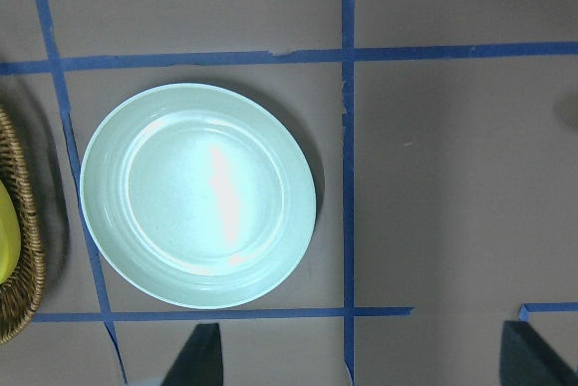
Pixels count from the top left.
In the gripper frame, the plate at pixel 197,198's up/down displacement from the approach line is 5 millimeters up.
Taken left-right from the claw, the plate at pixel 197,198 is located 130 millimeters left.
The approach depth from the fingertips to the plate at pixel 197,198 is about 252 millimeters.
